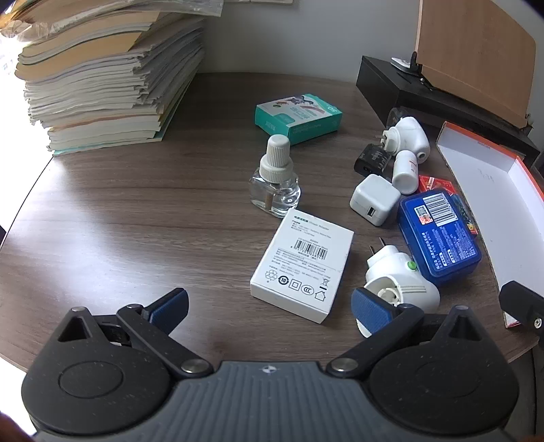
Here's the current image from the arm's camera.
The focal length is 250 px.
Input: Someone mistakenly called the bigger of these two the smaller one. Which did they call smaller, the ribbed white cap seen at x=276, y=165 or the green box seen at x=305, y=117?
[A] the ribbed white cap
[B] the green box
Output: B
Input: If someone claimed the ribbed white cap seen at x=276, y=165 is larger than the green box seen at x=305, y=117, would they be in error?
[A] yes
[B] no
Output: A
